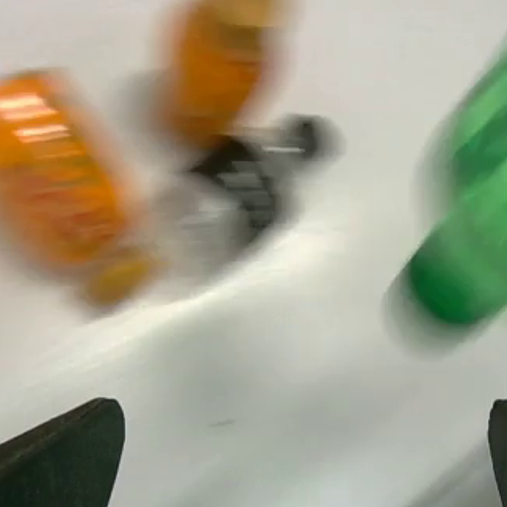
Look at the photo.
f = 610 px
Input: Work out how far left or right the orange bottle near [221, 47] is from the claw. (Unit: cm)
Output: left 4.6 centimeters
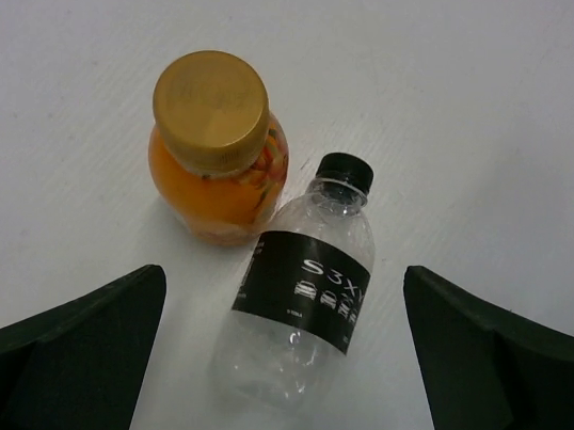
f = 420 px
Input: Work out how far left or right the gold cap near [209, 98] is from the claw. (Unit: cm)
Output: left 2.3 centimeters
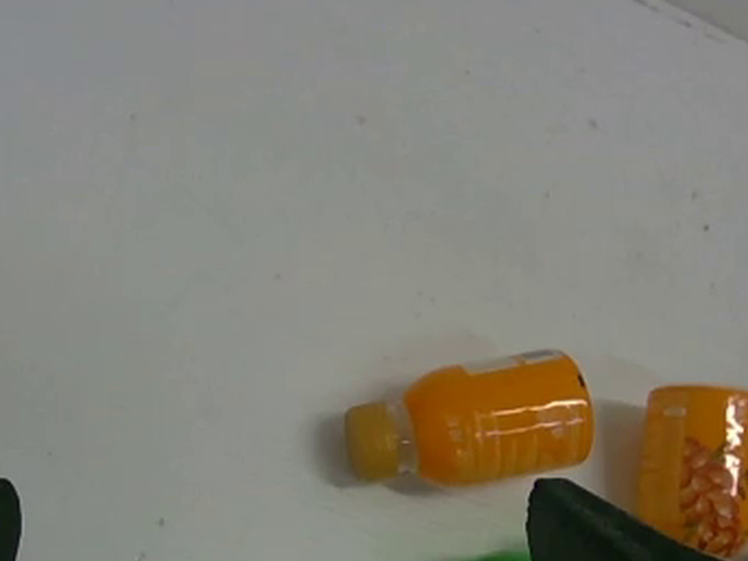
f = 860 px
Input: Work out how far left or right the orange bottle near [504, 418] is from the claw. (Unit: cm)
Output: right 10.2 centimeters
